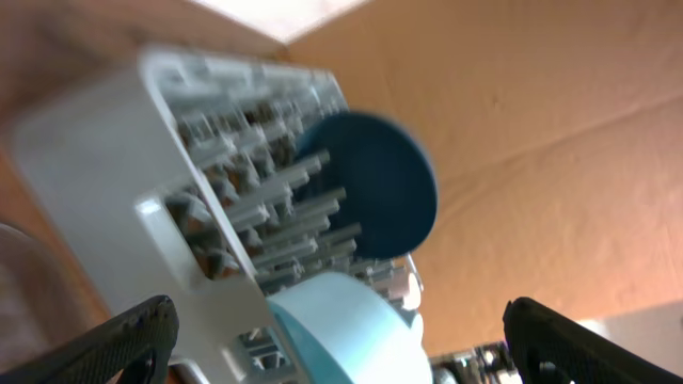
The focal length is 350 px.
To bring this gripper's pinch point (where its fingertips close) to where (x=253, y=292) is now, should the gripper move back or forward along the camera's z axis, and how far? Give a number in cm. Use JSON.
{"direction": "forward", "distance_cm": 10.8}

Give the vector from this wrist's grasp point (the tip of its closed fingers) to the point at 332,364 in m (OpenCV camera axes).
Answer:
(-0.005, 0.049, 0.070)

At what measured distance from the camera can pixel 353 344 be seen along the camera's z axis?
0.17 metres

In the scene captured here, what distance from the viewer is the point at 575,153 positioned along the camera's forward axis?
692 mm

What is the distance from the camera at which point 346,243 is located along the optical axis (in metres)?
0.44

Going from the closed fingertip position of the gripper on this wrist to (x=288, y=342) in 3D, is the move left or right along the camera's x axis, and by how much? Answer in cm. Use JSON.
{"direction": "left", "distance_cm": 2.9}

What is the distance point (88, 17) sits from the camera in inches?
11.04

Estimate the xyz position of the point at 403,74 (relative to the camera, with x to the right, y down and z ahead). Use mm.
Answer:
(127, -250, 731)

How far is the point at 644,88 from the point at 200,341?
0.83 meters

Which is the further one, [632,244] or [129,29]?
[632,244]

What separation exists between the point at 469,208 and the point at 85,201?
70.9 centimetres

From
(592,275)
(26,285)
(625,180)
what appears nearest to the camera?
(26,285)

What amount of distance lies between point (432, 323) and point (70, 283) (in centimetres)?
80.0

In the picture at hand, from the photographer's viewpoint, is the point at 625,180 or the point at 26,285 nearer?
the point at 26,285

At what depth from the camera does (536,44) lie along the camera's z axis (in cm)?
66.1

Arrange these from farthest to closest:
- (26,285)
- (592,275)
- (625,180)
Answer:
(592,275) → (625,180) → (26,285)

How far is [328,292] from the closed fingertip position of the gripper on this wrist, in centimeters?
10.8

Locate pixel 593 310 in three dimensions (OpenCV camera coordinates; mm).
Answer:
(550, 261, 755)

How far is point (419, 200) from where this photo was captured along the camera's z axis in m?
0.41

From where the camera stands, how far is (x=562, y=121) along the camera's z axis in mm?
683

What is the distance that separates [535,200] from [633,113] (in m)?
0.23

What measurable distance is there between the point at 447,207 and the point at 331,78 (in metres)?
0.39

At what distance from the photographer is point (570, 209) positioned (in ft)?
2.36

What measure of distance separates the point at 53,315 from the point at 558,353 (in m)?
0.23

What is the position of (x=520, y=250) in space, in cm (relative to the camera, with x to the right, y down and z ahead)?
(38.9, 12.7, 76.0)

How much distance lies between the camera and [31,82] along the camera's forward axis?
0.22 metres

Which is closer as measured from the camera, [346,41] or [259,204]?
[259,204]
